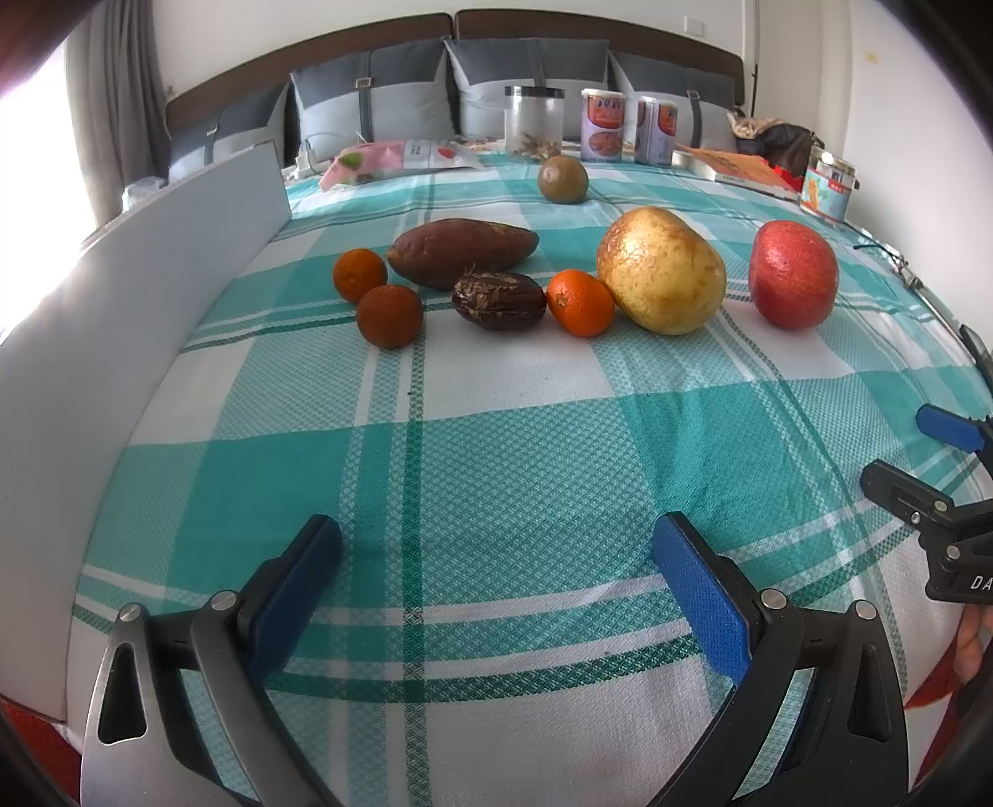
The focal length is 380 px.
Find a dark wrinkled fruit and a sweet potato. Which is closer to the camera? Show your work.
Dark wrinkled fruit: at (498, 301), depth ~ 16.7 cm
Sweet potato: at (435, 253), depth ~ 18.8 cm
Comparison: 16.7 < 18.8
Closer: dark wrinkled fruit
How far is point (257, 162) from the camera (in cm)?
26.1
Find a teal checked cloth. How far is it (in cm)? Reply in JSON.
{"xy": [498, 645], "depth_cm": 9.0}
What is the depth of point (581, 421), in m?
0.142
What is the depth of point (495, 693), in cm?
8.1
